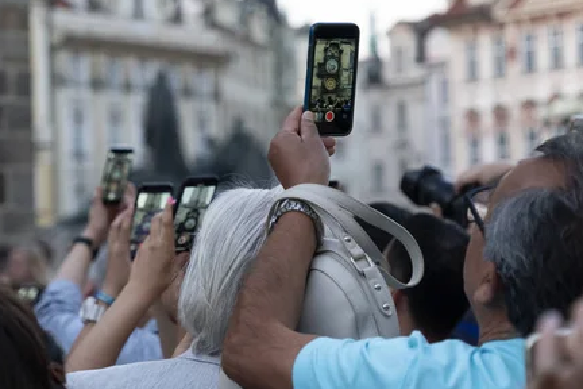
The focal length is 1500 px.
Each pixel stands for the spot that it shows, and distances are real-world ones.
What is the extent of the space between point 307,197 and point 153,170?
36.9 m

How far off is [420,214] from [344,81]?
1.36m

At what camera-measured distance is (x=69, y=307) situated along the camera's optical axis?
16.5ft

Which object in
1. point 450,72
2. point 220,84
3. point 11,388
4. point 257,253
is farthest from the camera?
point 220,84

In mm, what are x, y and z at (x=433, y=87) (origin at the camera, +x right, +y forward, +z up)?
(6232, 65737, 4699)

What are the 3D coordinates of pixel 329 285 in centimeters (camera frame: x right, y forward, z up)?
(7, 272, -16)

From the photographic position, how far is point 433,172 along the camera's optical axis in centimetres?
570

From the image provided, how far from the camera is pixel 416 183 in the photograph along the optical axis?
5636 mm

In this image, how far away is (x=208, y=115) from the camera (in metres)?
72.1

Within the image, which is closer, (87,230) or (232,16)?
(87,230)

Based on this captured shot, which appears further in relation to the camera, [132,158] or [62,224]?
[62,224]

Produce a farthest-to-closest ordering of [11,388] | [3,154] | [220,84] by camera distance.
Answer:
1. [220,84]
2. [3,154]
3. [11,388]

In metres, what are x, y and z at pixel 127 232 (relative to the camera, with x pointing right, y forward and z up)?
(-0.49, 4.49, -0.12)

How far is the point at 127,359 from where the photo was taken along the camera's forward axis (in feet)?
14.2

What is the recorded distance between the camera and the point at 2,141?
11695 mm

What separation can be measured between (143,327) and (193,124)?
66583 mm

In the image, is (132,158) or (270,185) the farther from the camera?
(132,158)

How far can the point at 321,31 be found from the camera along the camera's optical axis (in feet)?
10.2

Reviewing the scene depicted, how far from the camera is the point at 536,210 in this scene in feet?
8.28

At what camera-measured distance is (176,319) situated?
3831 mm

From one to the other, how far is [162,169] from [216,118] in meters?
32.8

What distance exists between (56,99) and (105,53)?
4.06 meters

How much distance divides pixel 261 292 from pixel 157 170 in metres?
37.1
